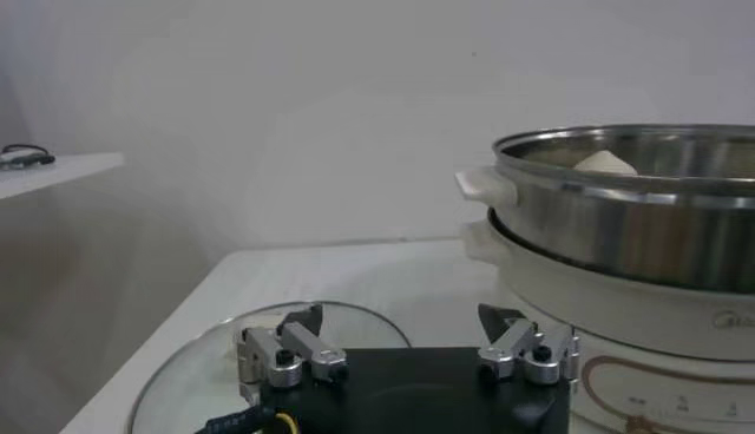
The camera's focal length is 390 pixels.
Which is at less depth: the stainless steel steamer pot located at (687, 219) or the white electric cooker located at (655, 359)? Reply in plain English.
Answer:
the stainless steel steamer pot
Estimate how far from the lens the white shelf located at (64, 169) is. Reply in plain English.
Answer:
Roughly 49.6 cm from the viewpoint.
